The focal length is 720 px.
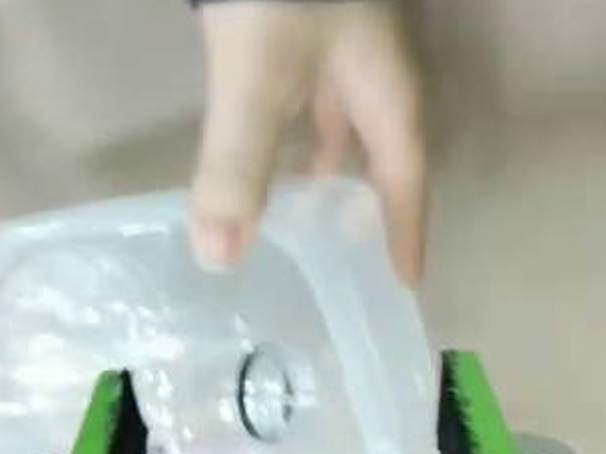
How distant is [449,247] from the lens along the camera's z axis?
363 mm

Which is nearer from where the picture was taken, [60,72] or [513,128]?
[513,128]

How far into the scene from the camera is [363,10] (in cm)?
24.6

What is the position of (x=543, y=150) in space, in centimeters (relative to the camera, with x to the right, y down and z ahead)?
(11.3, -3.6, 32.8)

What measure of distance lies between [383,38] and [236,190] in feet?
0.248

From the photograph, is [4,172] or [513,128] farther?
[4,172]

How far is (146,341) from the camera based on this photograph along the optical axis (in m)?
0.420

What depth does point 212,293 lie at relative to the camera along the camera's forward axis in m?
0.407

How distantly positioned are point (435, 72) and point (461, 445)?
24.4 centimetres

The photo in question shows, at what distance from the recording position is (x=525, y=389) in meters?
0.364

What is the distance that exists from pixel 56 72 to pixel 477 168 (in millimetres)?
274

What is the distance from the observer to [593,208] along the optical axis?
32.5cm

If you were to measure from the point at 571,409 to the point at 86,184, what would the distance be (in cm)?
32.7

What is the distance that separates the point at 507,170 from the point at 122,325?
0.236 meters

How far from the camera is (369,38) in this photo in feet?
0.817

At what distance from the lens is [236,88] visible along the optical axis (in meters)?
0.237

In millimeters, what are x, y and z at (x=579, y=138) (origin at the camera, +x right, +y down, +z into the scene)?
(128, -41, 319)

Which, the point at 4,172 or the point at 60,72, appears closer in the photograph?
the point at 60,72

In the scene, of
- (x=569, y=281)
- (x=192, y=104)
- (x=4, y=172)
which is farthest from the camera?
(x=4, y=172)

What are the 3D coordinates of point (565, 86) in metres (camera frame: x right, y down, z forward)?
(0.121, -0.064, 0.315)

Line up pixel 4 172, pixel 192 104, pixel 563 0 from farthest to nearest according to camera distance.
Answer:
pixel 4 172 > pixel 192 104 > pixel 563 0

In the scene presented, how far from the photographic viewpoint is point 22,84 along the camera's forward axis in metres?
0.462

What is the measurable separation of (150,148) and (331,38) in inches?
8.23
